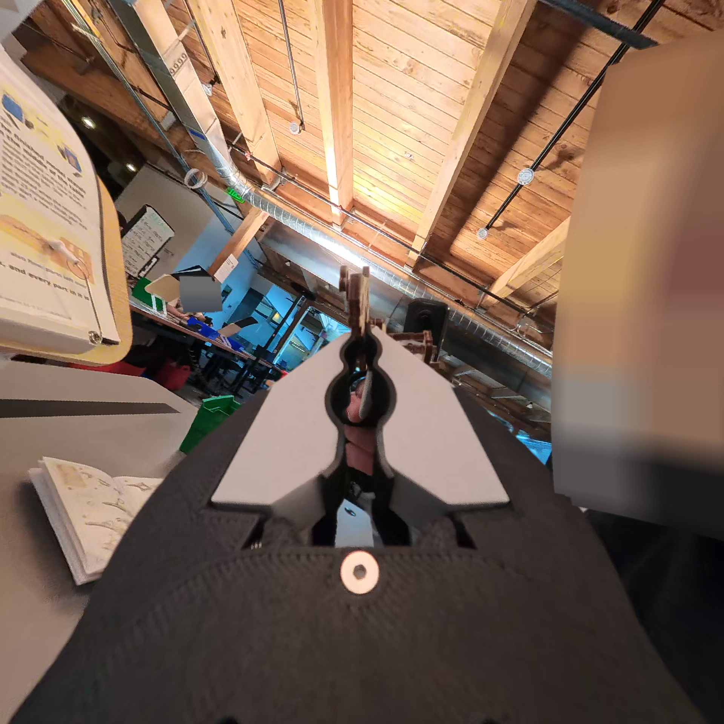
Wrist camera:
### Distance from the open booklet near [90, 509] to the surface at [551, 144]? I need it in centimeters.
313.9 centimeters

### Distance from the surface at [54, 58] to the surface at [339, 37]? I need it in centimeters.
579.0 centimeters

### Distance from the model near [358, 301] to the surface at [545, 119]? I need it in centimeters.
311.5 centimeters

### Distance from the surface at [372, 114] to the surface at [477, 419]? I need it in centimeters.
380.8 centimeters

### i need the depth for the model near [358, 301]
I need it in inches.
4.2 inches

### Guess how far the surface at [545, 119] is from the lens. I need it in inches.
89.2 inches

